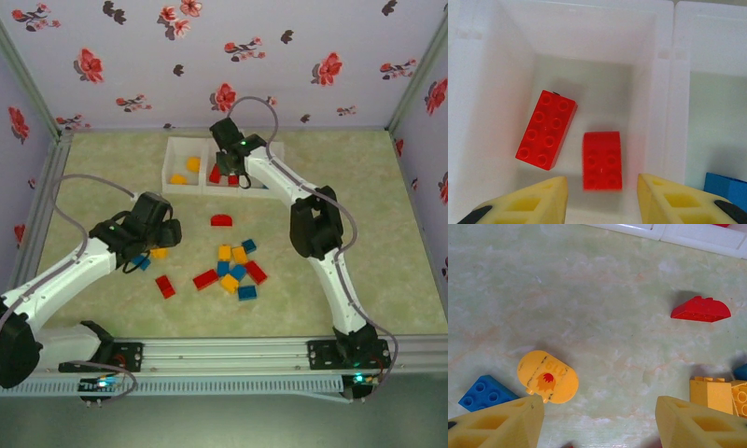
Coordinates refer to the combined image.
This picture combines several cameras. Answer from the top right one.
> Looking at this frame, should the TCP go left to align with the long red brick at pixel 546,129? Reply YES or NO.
YES
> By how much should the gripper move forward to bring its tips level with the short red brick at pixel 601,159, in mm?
50 millimetres
